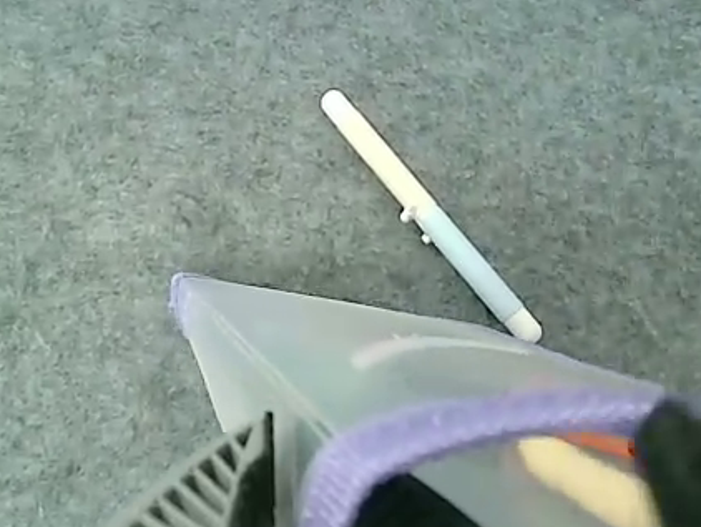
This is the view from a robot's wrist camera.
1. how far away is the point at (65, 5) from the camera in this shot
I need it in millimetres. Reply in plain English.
From the viewpoint of this photo, the point at (65, 5) is 285 mm away.
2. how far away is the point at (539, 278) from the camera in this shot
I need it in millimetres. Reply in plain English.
From the viewpoint of this photo, the point at (539, 278) is 300 mm away.
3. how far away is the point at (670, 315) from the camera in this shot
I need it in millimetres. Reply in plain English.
From the viewpoint of this photo, the point at (670, 315) is 308 mm away.
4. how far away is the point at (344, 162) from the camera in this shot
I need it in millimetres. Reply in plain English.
From the viewpoint of this photo, the point at (344, 162) is 293 mm away.
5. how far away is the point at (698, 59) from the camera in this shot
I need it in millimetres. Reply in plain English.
From the viewpoint of this photo, the point at (698, 59) is 331 mm away.
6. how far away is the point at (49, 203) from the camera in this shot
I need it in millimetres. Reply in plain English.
From the viewpoint of this photo, the point at (49, 203) is 270 mm away.
